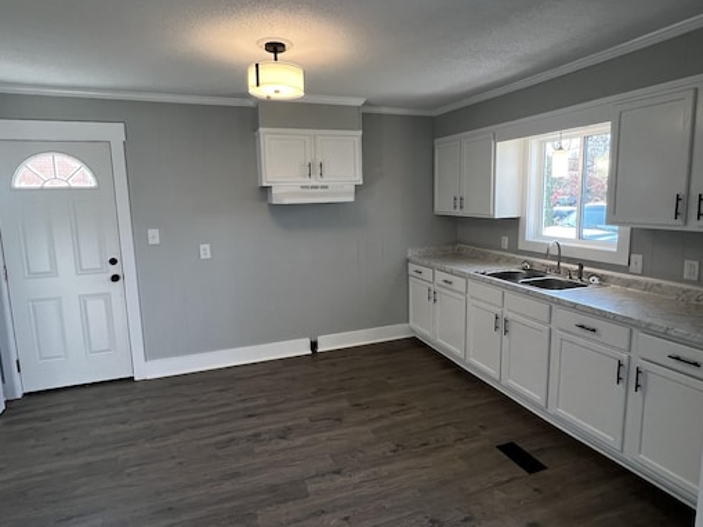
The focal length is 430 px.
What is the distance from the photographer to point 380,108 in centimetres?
422

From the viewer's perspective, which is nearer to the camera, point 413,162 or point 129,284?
point 129,284

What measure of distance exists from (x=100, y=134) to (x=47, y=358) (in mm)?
1904

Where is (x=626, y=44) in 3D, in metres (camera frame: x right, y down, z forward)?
(1.63, -1.30, 2.49)

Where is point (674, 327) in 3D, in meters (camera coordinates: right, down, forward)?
(1.54, 0.30, 2.04)

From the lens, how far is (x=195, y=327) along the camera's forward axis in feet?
13.0

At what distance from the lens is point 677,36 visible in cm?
229

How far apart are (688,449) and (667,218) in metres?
1.18

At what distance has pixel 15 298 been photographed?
3485 millimetres

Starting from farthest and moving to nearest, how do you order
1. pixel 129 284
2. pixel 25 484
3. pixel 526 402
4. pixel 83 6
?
pixel 129 284
pixel 526 402
pixel 25 484
pixel 83 6

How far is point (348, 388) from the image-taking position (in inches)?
140

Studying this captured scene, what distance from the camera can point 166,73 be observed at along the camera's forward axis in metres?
2.97

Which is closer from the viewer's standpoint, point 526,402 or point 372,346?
point 526,402

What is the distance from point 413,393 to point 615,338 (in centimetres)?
157

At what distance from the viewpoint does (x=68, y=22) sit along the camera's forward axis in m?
2.08

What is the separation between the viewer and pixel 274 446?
2.79 metres

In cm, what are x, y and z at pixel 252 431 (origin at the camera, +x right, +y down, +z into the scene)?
(-68, 114, 297)

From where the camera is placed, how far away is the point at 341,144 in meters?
3.87

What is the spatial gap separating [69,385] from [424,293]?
3.27 meters

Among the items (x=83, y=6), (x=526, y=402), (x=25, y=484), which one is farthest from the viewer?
(x=526, y=402)

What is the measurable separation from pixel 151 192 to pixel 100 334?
1.30 meters

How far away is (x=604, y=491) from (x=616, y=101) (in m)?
2.24

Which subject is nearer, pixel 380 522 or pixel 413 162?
pixel 380 522
